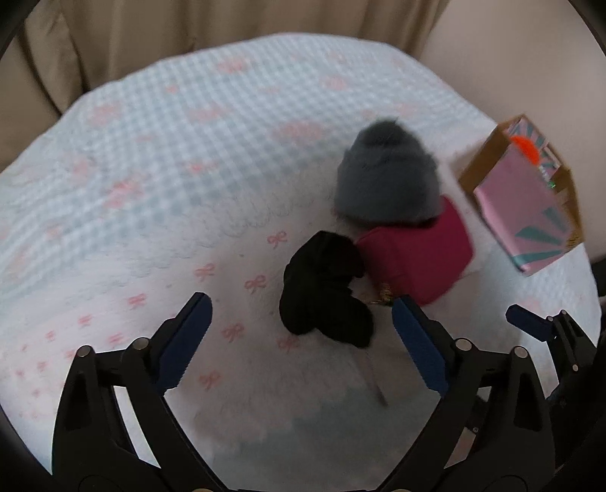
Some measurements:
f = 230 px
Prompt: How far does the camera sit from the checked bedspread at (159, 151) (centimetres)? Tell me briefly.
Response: The checked bedspread at (159, 151) sits 20.0 cm from the camera.

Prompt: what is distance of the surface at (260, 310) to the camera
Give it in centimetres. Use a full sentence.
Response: In this image, the depth of the surface at (260, 310) is roughly 15.1 cm.

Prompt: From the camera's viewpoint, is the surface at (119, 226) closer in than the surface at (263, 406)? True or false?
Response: false

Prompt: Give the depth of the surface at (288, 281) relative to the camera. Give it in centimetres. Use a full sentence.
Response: Seen from the camera, the surface at (288, 281) lies at a depth of 14.6 cm.

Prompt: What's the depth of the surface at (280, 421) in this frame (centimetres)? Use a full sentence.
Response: From where the picture was taken, the surface at (280, 421) is about 11.5 cm away.

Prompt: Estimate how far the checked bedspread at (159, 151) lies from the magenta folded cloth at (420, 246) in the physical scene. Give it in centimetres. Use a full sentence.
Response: In the real scene, the magenta folded cloth at (420, 246) and the checked bedspread at (159, 151) are separated by 25.4 cm, point to point.

